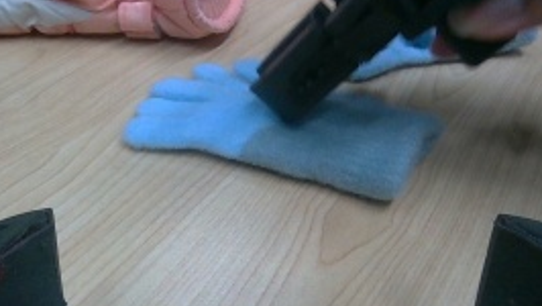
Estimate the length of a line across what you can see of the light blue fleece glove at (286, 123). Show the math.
Actual size ≈ 13.3 cm
Edge pixels: (152, 95), (427, 153)
Apparent size = sqrt((427 - 152)^2 + (153 - 95)^2) = 281 px
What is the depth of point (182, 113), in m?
0.206
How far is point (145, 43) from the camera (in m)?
0.280
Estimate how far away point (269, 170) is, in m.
0.190
